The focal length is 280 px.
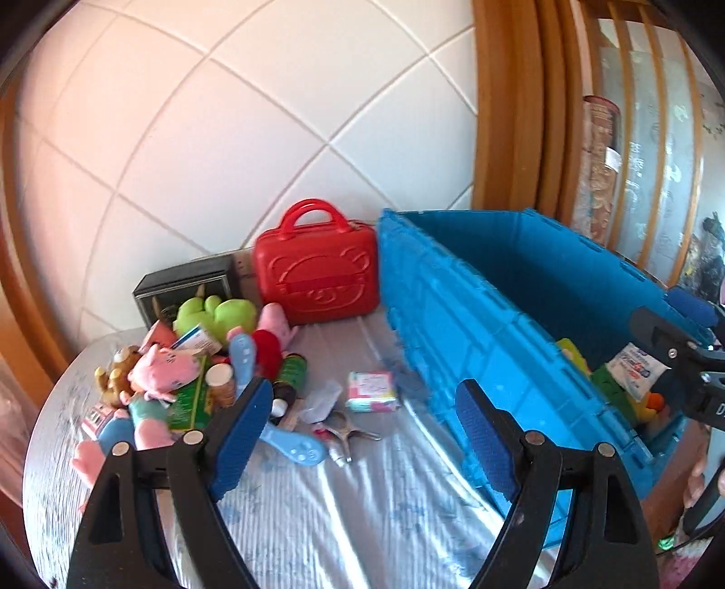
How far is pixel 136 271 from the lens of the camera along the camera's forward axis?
608mm

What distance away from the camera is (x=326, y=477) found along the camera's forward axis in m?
0.378

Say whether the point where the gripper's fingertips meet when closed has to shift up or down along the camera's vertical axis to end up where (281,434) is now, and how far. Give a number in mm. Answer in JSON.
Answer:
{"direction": "down", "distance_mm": 168}

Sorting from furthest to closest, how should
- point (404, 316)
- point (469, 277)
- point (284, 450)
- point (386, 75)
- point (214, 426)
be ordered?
point (386, 75), point (404, 316), point (284, 450), point (469, 277), point (214, 426)

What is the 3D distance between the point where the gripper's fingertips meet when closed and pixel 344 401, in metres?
0.409

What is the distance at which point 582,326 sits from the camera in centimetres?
45.9

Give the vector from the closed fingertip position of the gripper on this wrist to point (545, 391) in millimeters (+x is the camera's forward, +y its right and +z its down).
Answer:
(43, 142, 30)

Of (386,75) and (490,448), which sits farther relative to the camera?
(386,75)

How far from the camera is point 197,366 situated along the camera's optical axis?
39.4 cm

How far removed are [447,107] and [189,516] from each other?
3.048 feet

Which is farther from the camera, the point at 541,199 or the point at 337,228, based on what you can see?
the point at 541,199

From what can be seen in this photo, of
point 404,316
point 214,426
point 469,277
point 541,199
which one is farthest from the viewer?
point 541,199

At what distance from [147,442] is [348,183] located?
0.735 meters

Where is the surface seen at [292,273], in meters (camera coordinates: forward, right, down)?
(0.606, -0.152, -0.075)

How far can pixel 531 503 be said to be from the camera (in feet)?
0.148

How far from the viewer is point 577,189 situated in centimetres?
78.4

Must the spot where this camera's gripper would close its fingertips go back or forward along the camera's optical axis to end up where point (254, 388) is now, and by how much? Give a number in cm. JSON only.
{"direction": "back", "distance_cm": 3.2}

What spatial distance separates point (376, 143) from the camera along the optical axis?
659mm

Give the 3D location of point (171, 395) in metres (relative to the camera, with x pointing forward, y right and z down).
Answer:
(0.353, -0.300, 0.141)

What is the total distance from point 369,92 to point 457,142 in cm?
31.4

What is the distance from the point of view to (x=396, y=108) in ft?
2.021

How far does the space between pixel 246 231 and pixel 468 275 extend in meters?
0.600

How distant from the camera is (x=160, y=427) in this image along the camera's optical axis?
32.8 cm

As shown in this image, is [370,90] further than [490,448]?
Yes

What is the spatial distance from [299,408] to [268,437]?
0.091 metres

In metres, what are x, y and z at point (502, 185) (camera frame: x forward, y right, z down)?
(0.719, 0.436, -0.373)

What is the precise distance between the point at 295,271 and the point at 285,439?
356 millimetres
